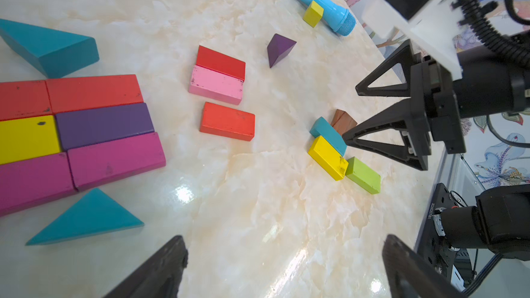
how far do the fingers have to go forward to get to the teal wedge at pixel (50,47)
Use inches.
4.2 in
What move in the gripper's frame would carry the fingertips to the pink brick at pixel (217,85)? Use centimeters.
8.2 cm to the left, 2.6 cm up, 17.7 cm forward
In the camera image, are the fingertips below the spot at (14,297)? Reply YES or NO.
NO
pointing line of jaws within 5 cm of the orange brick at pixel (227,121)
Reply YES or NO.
NO
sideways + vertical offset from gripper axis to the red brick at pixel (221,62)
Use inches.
3.2 in to the left, 1.8 in up
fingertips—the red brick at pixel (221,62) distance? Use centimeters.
22.4 cm
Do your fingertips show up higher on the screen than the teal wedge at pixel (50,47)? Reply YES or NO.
NO
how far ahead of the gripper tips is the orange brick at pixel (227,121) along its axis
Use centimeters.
14.6 cm
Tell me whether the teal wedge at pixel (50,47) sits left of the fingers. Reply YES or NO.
YES
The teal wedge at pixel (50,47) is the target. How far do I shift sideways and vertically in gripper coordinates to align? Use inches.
7.3 in to the left, 2.8 in up
